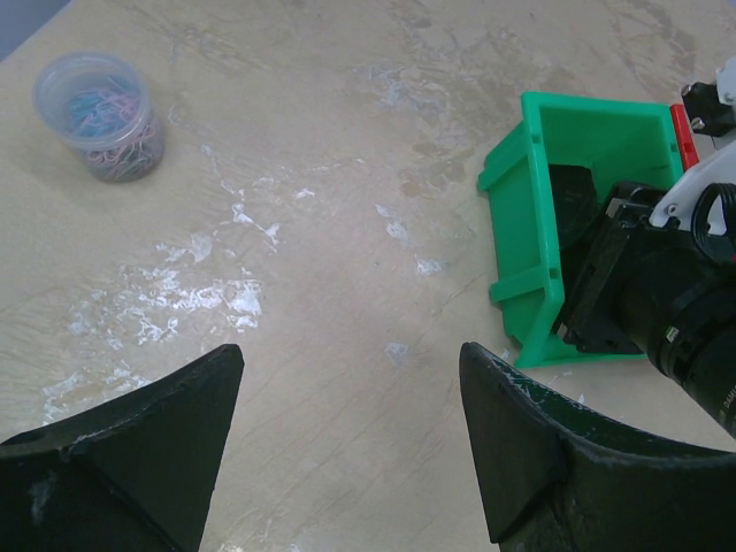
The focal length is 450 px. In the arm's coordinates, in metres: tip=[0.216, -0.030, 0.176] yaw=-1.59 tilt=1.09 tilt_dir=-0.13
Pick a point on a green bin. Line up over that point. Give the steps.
Green bin: at (625, 140)
Where the gripper would land: (307, 374)
Error right in the picture ≈ 0.235 m
Error up in the picture ≈ 0.177 m
Picture right, in the arm's axes = (cos(yaw), sin(yaw)) = (cos(-1.59), sin(-1.59)) = (-0.019, -1.000)
Picture up, in the arm's axes = (-sin(yaw), cos(yaw)) = (1.000, -0.019)
Move = error right · picture right + error up · picture up = 0.235 · (-0.019, -1.000) + 0.177 · (1.000, -0.019) = (0.173, -0.238) m
New position = tip + move = (0.216, -0.030) + (0.173, -0.238) = (0.389, -0.268) m
Distance to move = √(0.173² + (-0.238)²) = 0.294 m
Lined up before the move (within 0.02 m)? 0.294 ≥ 0.02, so no
